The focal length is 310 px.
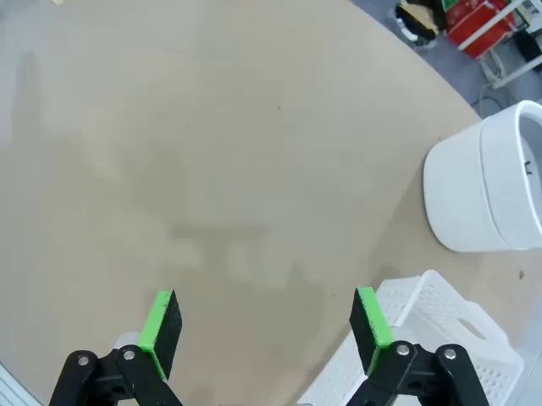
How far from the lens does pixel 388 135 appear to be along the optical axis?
0.312 metres

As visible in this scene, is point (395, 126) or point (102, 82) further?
point (395, 126)

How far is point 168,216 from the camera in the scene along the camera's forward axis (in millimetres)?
256

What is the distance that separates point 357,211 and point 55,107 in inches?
12.72

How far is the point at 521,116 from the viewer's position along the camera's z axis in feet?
0.684

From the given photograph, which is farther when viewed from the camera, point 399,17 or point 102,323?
point 399,17

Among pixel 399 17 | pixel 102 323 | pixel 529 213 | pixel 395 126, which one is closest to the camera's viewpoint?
pixel 529 213

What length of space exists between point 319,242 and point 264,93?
154 mm

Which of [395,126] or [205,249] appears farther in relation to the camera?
[395,126]

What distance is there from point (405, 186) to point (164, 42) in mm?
297

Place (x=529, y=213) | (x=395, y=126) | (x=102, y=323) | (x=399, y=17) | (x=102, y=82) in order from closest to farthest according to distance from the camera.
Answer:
(x=529, y=213) < (x=102, y=323) < (x=102, y=82) < (x=395, y=126) < (x=399, y=17)

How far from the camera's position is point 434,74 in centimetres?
34.5

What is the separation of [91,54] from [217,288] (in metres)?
0.275

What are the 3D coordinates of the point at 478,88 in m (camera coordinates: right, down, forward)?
(1.358, -0.789, 1.575)

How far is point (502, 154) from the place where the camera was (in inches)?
7.73

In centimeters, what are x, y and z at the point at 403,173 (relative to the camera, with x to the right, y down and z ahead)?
(14.2, -3.8, 30.9)

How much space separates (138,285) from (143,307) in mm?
20

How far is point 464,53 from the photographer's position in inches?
62.97

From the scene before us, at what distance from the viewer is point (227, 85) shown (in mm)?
283

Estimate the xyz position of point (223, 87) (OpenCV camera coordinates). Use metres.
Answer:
(-0.046, -0.118, 0.282)

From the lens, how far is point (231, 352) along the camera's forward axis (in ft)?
0.819

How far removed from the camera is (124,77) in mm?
264

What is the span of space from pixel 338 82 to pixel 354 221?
150 mm
